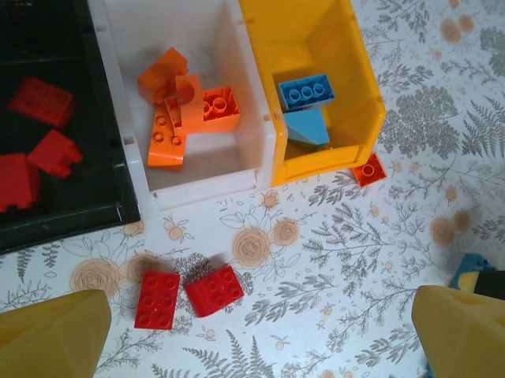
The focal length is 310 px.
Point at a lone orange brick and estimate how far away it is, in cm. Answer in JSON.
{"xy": [368, 168], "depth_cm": 35.6}
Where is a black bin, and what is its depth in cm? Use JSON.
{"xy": [119, 181], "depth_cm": 22.7}
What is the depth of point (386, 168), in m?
0.386
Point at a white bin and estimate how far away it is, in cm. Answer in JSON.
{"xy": [198, 185], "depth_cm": 26.6}
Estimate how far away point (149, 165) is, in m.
0.291
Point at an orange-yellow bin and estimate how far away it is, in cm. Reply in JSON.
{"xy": [316, 161], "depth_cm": 30.8}
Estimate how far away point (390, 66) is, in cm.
41.3
